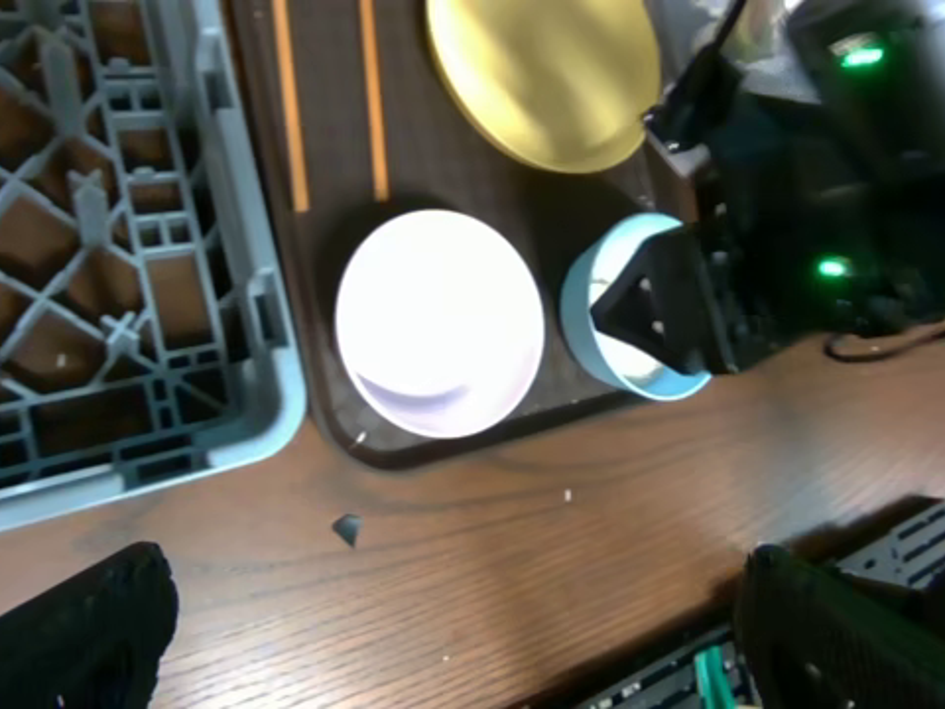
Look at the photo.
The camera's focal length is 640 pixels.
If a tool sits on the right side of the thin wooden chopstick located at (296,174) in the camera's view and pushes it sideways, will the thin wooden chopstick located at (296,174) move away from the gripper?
yes
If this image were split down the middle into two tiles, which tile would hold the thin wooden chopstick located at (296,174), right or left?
left
